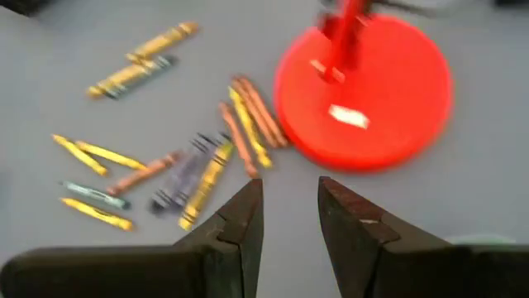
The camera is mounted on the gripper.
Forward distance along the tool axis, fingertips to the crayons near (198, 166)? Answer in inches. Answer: 5.7 inches.
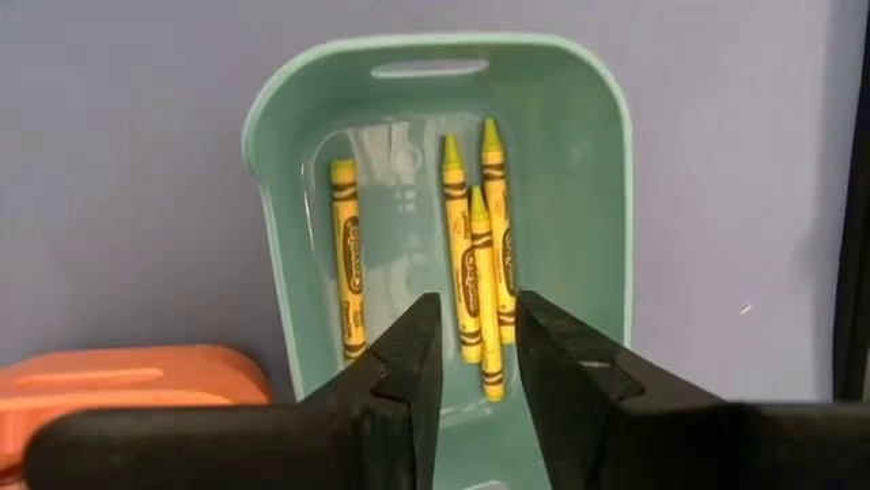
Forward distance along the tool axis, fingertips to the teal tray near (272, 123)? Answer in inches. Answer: 0.6 inches.
